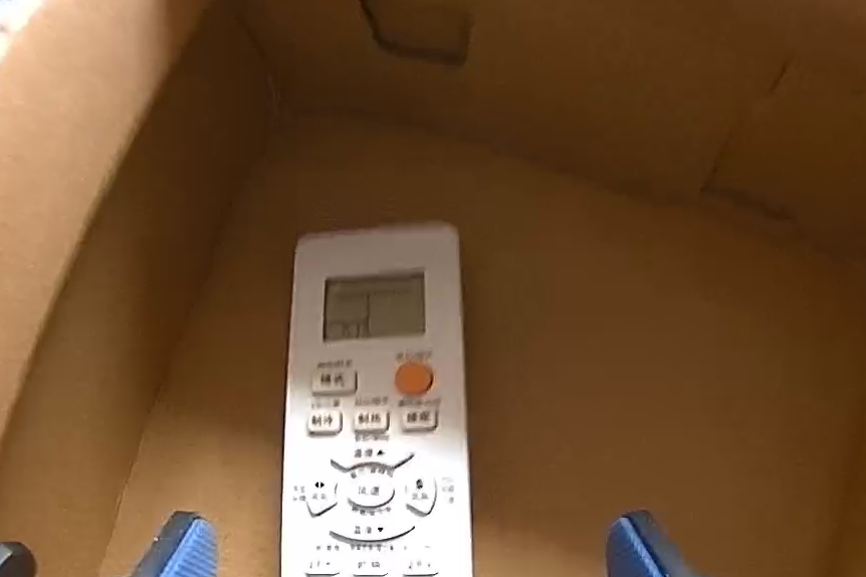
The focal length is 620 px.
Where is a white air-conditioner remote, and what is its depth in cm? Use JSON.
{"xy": [374, 448], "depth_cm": 15.5}
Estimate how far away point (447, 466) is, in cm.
15.1
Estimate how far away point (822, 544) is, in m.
0.151
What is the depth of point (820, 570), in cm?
14.8
